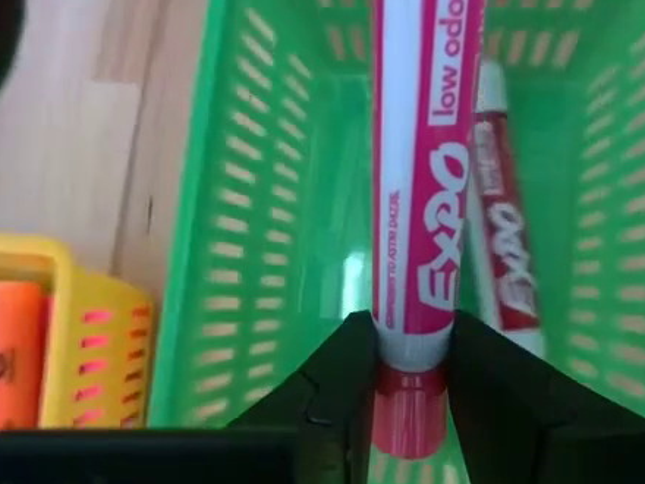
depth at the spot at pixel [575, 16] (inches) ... 4.9
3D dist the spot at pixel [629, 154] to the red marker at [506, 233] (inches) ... 1.4
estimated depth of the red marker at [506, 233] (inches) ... 5.1
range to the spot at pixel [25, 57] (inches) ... 8.2
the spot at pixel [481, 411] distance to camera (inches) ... 3.0
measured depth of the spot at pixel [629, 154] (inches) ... 4.4
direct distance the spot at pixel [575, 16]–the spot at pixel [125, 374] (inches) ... 6.7
